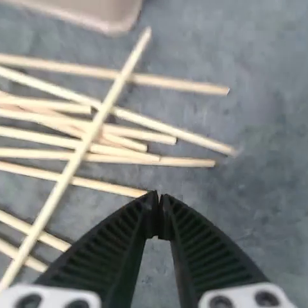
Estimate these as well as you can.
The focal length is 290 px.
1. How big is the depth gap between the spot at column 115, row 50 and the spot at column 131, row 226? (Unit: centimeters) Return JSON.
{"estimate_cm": 10.6}
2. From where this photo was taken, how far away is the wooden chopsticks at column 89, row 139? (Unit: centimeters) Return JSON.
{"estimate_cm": 19.4}
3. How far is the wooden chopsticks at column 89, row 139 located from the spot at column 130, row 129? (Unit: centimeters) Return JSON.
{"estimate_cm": 2.8}
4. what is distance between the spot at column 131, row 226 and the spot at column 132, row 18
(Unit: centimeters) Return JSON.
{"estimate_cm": 17.0}
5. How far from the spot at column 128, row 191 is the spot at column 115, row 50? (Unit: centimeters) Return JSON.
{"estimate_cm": 10.4}
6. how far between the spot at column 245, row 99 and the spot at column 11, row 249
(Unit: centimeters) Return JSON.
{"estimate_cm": 18.7}
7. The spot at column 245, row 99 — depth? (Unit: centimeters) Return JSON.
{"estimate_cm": 21.1}
